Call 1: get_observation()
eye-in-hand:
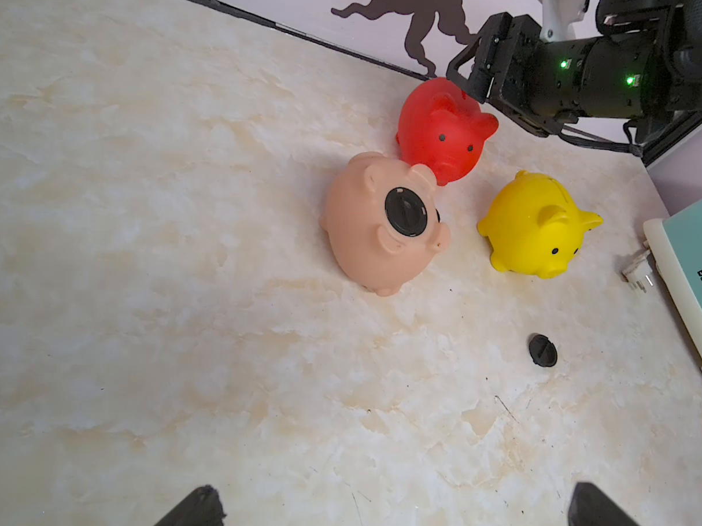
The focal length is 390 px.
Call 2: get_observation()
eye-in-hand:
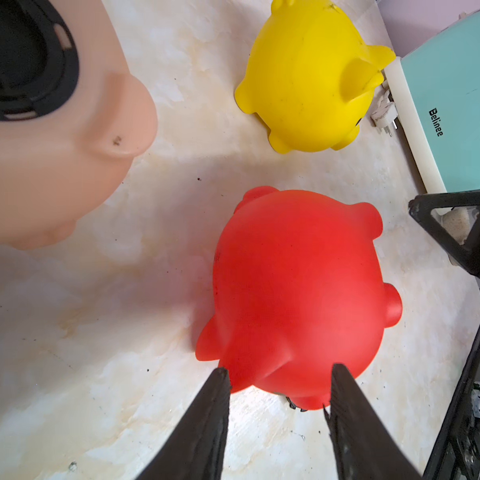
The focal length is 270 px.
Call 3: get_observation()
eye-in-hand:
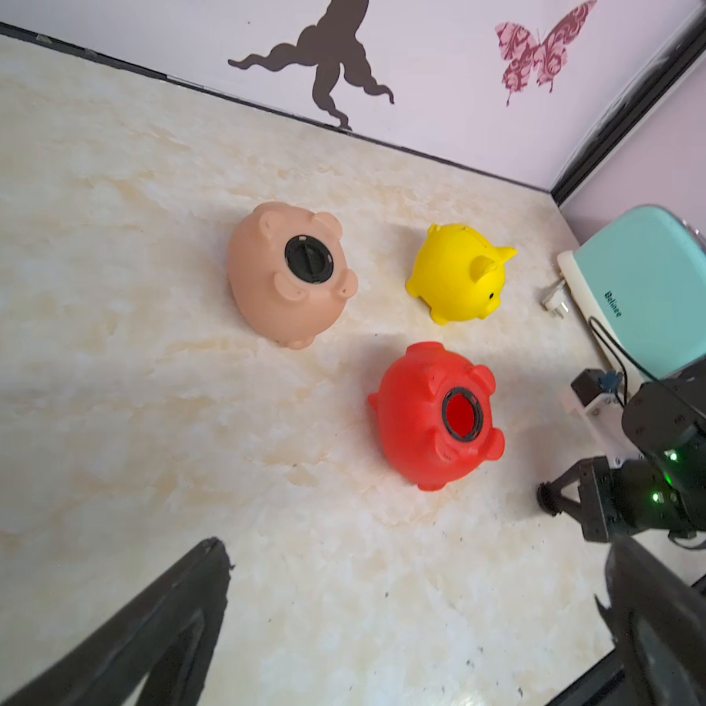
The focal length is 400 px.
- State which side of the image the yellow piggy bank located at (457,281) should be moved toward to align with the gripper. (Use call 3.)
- left
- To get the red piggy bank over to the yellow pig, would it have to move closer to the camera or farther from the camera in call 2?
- farther
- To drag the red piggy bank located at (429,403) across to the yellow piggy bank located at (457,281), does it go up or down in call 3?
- up
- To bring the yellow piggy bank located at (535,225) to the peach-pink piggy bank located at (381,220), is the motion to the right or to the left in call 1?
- left
